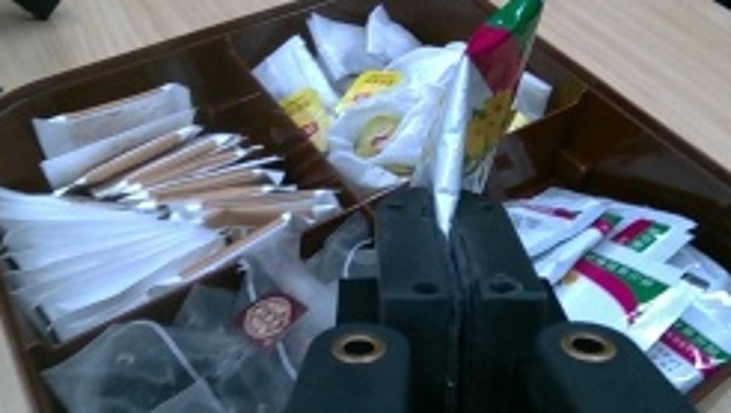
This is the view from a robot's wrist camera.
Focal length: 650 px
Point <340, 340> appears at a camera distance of 0.073 m.
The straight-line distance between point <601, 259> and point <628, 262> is 0.010 m.
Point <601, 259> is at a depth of 0.246 m.
